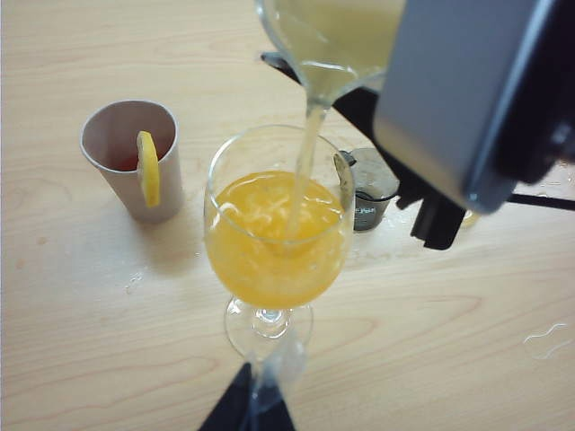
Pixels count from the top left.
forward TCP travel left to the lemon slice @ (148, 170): 7.4 inches
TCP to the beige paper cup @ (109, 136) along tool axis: 10.5 inches
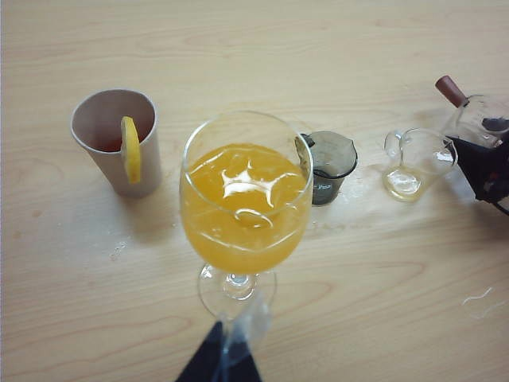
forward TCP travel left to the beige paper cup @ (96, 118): 10.5 inches
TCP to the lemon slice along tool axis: 7.4 inches
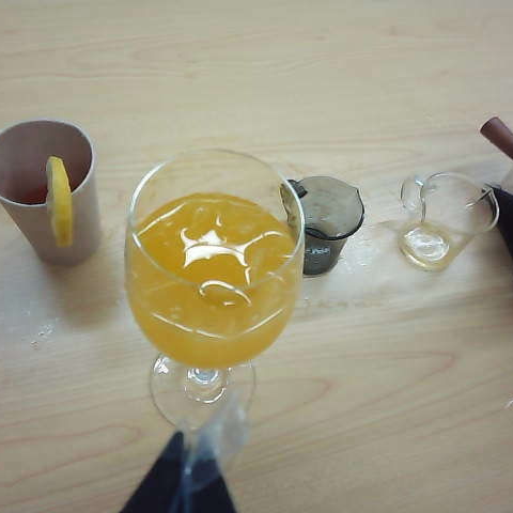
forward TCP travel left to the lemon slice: 7.4 inches
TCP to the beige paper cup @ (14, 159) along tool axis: 10.5 inches
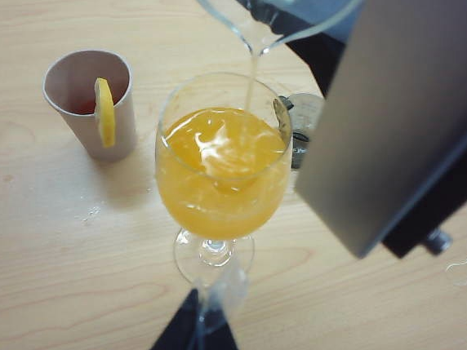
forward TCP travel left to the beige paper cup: 10.5 inches
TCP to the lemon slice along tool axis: 7.4 inches
